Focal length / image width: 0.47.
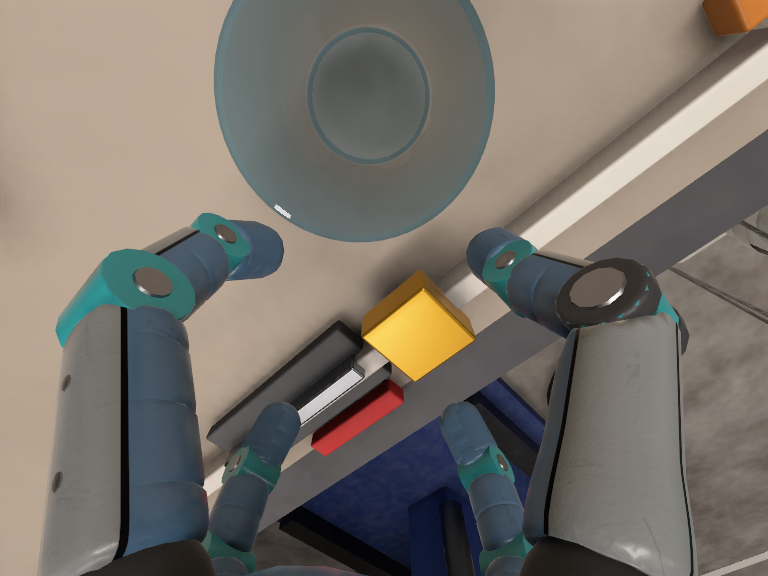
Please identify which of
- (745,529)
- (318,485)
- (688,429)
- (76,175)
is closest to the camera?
(76,175)

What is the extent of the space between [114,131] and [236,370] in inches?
6.12

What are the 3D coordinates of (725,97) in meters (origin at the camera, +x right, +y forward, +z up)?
(0.147, 0.163, 0.082)

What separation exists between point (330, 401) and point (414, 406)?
6.9cm

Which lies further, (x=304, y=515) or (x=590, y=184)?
(x=304, y=515)

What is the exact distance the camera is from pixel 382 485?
5.613 feet

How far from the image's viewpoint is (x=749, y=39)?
165 mm

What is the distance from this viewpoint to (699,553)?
2084 millimetres

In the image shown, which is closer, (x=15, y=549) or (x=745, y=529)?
(x=15, y=549)

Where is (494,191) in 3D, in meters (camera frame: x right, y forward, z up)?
(0.059, 0.201, 0.052)

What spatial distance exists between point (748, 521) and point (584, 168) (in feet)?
9.184

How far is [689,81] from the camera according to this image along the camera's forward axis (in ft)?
0.577

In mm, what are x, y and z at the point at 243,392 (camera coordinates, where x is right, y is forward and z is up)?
(-100, 268, -74)

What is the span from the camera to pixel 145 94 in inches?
7.07

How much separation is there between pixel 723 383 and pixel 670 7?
1.892 m

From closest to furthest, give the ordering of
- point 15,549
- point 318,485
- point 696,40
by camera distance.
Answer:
point 696,40 < point 318,485 < point 15,549

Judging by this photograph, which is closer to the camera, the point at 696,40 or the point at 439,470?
the point at 696,40

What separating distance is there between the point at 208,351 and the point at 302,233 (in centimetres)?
10.9

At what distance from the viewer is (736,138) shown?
0.621ft

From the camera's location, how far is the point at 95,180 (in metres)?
0.198

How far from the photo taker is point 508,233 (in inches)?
3.90

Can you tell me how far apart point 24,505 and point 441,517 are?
152.1cm

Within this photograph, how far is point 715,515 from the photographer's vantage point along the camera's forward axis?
1920 mm
